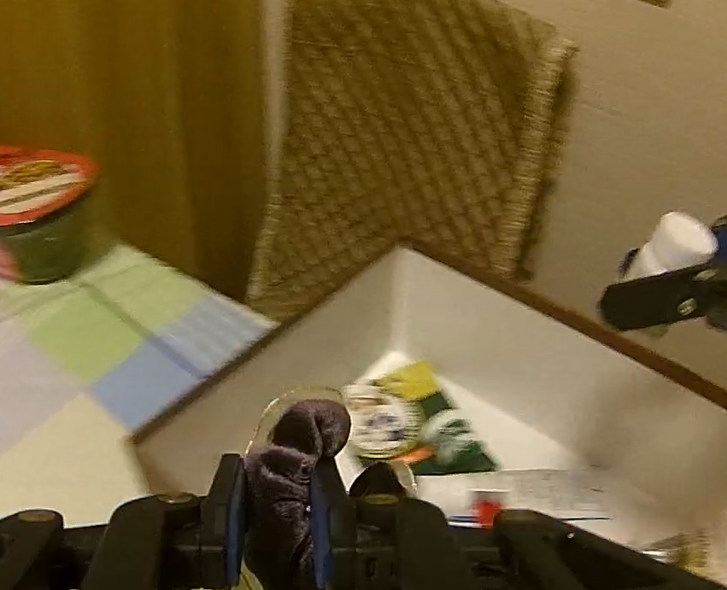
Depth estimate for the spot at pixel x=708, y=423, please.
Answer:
352 millimeters
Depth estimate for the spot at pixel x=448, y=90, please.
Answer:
786 millimeters
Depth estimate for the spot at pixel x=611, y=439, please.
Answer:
415 millimeters
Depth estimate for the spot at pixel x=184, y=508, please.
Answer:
106 millimeters
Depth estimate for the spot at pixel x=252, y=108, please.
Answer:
1027 millimeters
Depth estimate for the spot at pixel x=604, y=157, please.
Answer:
788 millimeters
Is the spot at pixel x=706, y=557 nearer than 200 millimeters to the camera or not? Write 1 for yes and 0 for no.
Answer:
0
